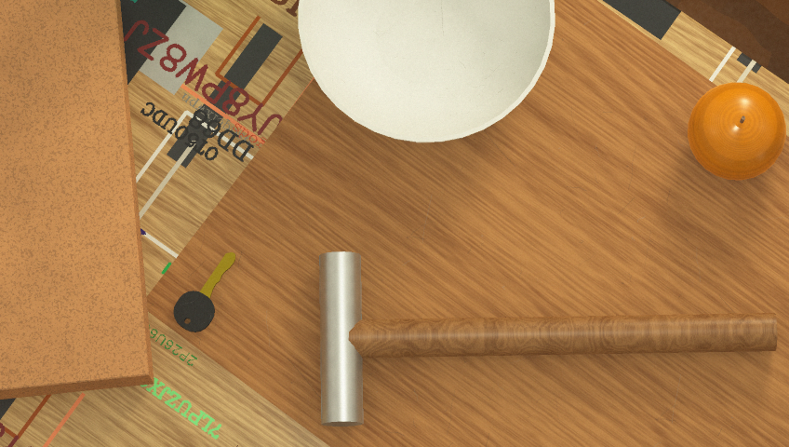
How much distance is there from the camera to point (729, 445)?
198.3 cm

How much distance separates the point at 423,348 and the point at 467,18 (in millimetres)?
226

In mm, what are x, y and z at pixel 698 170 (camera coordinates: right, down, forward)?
(199, -35, 2016)

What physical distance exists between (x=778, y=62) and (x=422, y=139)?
790 millimetres

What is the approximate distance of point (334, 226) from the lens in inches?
79.13

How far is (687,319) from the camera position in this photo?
6.478 ft

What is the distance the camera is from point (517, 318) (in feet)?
6.494

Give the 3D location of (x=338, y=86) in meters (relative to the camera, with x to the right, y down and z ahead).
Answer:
(-0.037, -0.089, 1.999)

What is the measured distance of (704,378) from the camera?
199.1 cm

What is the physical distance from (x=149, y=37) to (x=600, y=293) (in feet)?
1.125

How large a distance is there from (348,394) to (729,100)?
0.309 metres

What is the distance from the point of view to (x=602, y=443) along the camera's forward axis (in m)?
1.983

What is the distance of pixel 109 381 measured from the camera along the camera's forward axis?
1.959 metres

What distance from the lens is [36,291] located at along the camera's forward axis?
1.959m
